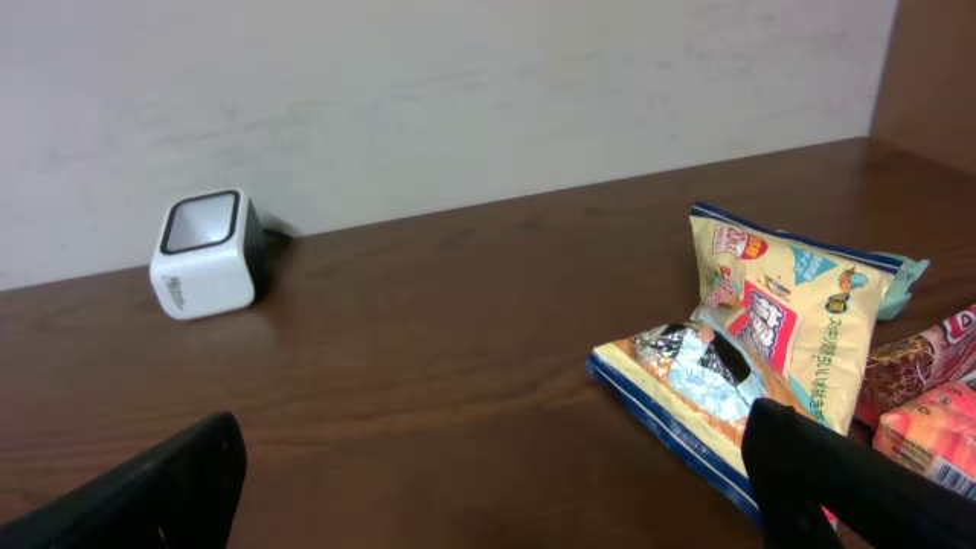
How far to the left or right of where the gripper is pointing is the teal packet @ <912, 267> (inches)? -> Right 12.0in
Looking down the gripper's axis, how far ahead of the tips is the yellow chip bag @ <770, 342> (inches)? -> 7.6in
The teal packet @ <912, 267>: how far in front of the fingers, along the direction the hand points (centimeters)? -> 25.0cm
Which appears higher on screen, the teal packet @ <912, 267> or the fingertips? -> The teal packet @ <912, 267>
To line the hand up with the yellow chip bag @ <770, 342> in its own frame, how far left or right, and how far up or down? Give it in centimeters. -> Right 18.0cm; down 9.7cm
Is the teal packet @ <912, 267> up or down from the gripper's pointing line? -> Down
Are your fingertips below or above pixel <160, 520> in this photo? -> Above
